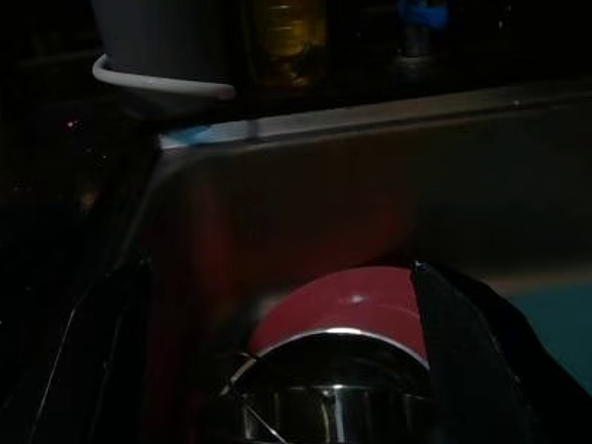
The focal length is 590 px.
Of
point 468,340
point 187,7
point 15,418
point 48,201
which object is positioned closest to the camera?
point 15,418

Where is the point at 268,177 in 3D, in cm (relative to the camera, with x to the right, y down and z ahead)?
(-2.5, -3.9, 49.9)

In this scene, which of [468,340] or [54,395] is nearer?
[54,395]

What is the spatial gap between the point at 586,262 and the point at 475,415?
49.9 cm

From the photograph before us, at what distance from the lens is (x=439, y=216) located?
20.61 inches

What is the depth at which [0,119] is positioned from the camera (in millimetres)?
551

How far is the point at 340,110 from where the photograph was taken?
50.3 centimetres

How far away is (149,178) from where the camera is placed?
45.5 centimetres

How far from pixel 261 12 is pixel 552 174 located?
0.282 meters

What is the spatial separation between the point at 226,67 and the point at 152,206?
154mm

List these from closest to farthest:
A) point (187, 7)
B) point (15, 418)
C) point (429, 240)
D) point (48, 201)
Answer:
point (15, 418) < point (48, 201) < point (187, 7) < point (429, 240)

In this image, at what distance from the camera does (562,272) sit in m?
0.538

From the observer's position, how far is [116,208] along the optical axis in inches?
15.30

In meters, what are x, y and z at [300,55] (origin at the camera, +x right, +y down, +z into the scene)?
(0.003, -0.151, 0.528)

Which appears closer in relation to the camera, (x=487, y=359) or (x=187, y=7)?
(x=487, y=359)

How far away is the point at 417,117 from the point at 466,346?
0.422 m

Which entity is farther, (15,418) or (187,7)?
(187,7)

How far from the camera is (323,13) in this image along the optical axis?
1.678 feet

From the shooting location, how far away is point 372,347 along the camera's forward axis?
1.262 ft

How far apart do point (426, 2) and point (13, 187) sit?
351 mm

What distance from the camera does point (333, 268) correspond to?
1.773 ft

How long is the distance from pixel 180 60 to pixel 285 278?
0.214 metres

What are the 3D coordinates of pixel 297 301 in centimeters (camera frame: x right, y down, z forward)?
(0.0, 7.0, 52.8)
